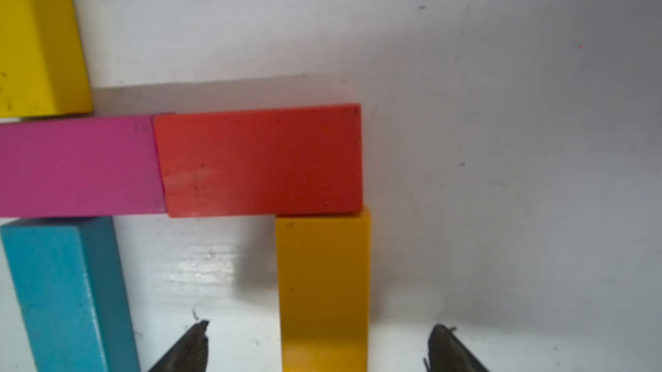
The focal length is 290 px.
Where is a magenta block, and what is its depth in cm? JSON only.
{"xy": [60, 168], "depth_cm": 9.0}
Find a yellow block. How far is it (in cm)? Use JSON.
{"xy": [323, 246], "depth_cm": 8.6}
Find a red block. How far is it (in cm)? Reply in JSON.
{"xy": [248, 162], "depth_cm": 8.6}
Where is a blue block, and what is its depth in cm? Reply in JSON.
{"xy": [63, 254], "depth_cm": 9.8}
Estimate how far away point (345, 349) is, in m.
0.092
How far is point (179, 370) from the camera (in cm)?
8.1
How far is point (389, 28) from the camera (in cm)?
8.5
